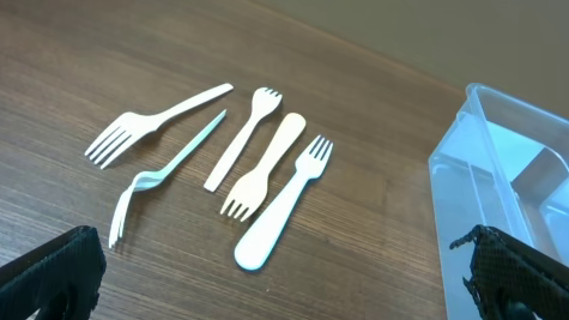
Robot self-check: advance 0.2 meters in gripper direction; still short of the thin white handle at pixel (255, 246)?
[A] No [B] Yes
[A]

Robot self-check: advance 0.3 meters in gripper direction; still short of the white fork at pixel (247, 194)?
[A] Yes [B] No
[B]

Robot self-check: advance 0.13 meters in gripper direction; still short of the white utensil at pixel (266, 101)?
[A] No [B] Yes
[B]

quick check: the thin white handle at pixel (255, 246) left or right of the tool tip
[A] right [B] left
[B]

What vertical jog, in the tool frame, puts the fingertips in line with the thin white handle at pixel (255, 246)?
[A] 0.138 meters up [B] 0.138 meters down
[B]

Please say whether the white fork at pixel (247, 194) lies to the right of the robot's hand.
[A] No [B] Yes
[A]

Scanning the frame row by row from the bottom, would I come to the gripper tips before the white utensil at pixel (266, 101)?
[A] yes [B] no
[A]

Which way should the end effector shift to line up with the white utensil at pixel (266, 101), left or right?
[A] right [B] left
[B]

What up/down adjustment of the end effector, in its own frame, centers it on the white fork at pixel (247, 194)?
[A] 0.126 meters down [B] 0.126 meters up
[A]

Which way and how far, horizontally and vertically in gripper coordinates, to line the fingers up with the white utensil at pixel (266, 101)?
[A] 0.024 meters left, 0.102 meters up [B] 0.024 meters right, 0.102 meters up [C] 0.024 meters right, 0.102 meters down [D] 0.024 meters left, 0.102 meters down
[D]

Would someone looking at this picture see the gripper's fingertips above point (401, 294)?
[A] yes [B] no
[A]

